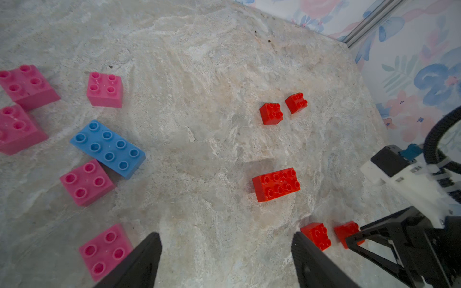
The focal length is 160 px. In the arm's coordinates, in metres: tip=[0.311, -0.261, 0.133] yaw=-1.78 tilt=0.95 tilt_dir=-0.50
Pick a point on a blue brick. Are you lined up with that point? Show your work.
Blue brick: at (96, 140)
Where the gripper would land if it went straight down: (190, 230)
Gap right in the image ~ -0.111 m
Gap up in the image ~ 0.083 m
Image right, in the arm's axes = (cos(yaw), sin(yaw)) = (cos(-1.78), sin(-1.78)) = (-0.208, -0.978)
Image up, in the arm's axes = (-sin(yaw), cos(yaw)) = (0.978, -0.208)
Move = gap right * image right + gap up * image up = -0.111 * (-0.208, -0.978) + 0.083 * (0.978, -0.208) = (0.104, 0.091) m
Target = tip + move = (0.311, -0.261) + (0.104, 0.091) = (0.415, -0.170) m
Length of the move = sqrt(0.104**2 + 0.091**2) = 0.138 m
Lined up (within 0.02 m)? 0.138 >= 0.02, so no
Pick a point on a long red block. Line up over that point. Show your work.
Long red block: at (276, 184)
Where the gripper would land if it went straight down: (190, 230)
Gap right in the image ~ 0.103 m
Gap up in the image ~ 0.053 m
Image right, in the arm's axes = (cos(yaw), sin(yaw)) = (cos(-1.78), sin(-1.78)) = (-0.208, -0.978)
Image up, in the arm's axes = (-sin(yaw), cos(yaw)) = (0.978, -0.208)
Move = gap right * image right + gap up * image up = 0.103 * (-0.208, -0.978) + 0.053 * (0.978, -0.208) = (0.030, -0.112) m
Target = tip + move = (0.311, -0.261) + (0.030, -0.112) = (0.341, -0.373) m
Length of the move = sqrt(0.030**2 + (-0.112)**2) = 0.116 m
Lined up before moving (within 0.02 m)? 0.116 >= 0.02, so no
